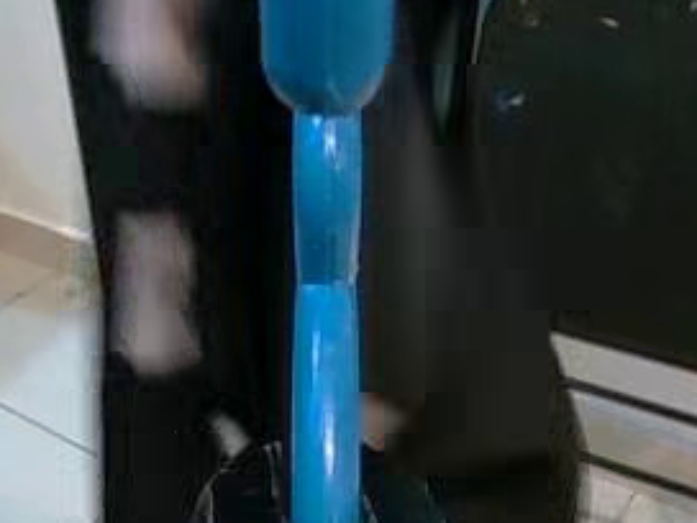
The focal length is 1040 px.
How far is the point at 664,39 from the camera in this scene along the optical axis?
98.7 centimetres

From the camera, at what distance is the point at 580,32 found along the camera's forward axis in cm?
101.5

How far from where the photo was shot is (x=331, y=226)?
0.294 feet

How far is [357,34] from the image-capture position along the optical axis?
9.0 cm

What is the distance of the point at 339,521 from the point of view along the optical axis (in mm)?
81

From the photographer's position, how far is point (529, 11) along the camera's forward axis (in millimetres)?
1039

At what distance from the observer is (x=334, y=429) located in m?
0.082

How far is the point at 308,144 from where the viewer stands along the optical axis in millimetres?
94
